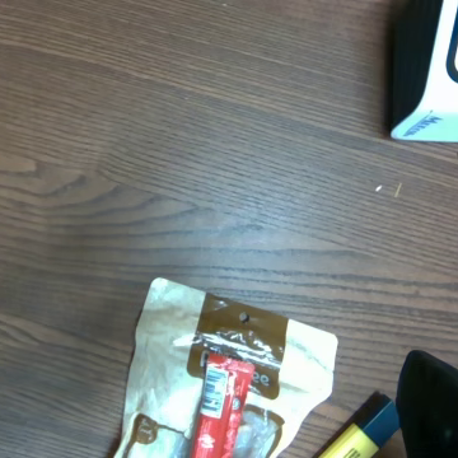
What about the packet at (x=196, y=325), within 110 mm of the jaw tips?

Nope

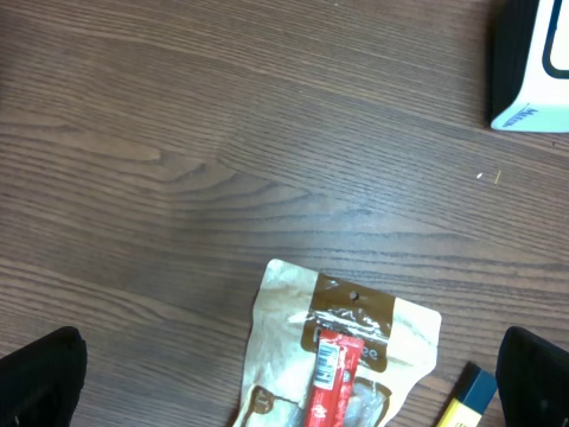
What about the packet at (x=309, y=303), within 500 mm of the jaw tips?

Yep

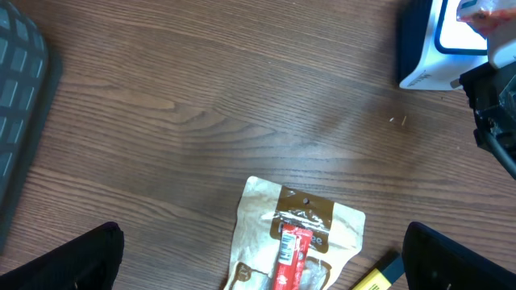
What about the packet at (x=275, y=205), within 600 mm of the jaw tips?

Yep

